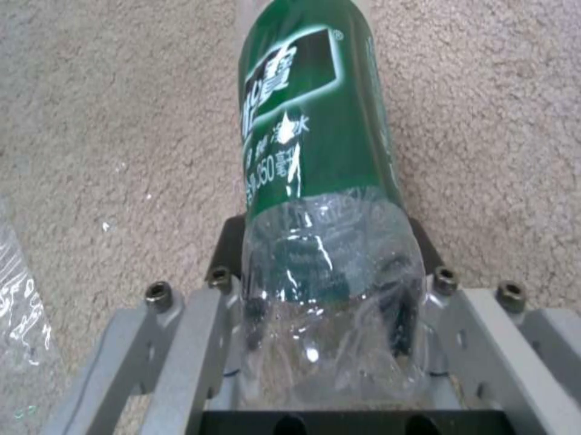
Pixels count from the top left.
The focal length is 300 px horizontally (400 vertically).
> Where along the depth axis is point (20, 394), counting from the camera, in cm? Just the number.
14.9
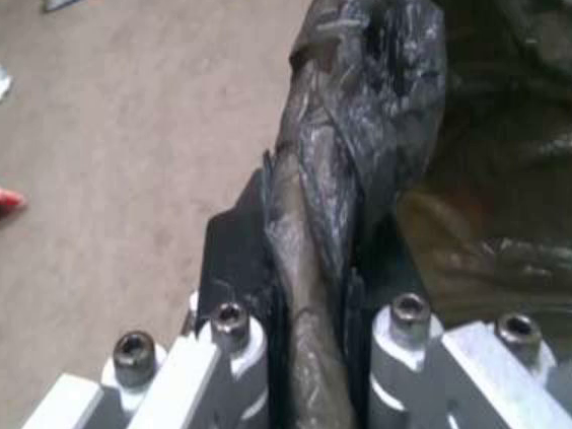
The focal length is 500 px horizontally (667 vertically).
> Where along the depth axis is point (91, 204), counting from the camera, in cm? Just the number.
76.9
